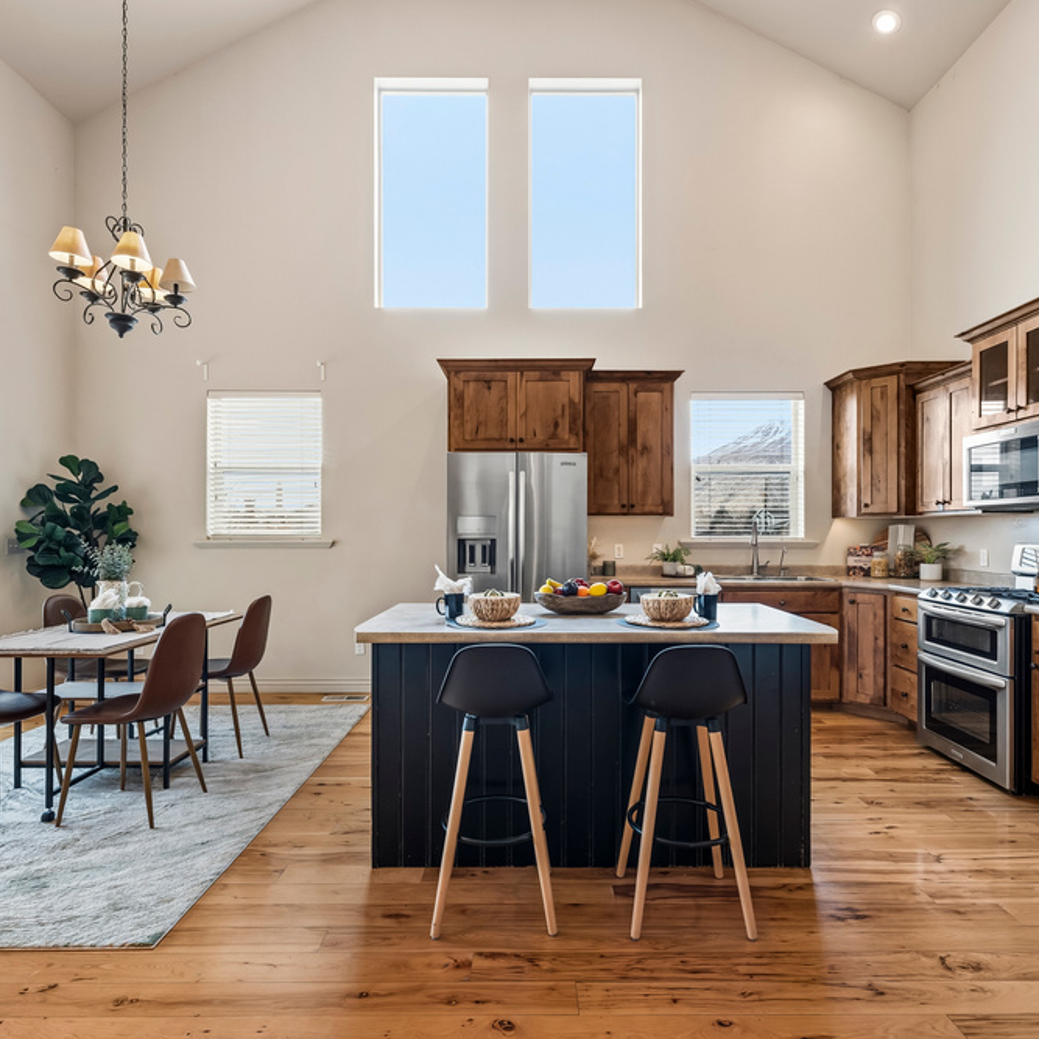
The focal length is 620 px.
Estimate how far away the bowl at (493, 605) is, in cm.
249.3
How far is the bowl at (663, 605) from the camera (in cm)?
250.0
